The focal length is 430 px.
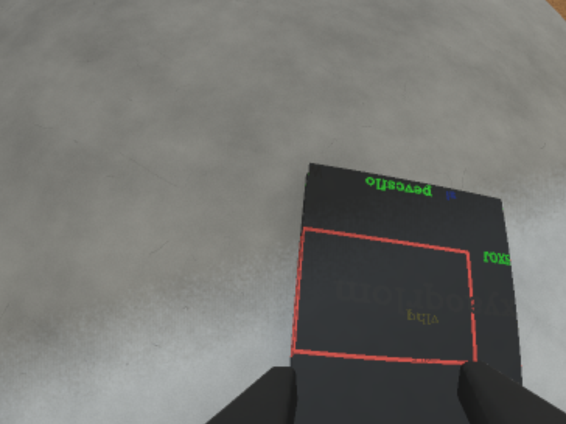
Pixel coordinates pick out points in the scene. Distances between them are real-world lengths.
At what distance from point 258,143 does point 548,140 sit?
0.222m

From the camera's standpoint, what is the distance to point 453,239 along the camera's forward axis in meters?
0.219

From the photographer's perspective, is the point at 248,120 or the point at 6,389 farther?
the point at 248,120

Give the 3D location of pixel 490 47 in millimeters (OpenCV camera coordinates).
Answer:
(180, -153, 339)

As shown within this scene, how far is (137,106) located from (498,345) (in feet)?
0.811

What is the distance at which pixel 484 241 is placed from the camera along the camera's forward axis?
0.726ft

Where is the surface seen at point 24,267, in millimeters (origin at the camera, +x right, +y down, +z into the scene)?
(-135, 25, 197)

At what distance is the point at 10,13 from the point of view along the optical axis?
297 mm

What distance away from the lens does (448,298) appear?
202 millimetres

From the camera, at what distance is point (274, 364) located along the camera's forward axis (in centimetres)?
18.9

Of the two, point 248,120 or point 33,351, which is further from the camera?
point 248,120

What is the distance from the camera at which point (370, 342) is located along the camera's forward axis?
187mm

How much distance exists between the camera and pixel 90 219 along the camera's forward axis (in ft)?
0.704

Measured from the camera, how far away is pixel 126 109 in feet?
0.829

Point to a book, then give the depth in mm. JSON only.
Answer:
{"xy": [394, 342], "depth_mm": 188}

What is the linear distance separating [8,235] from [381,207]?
20.3cm

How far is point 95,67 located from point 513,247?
0.296 m
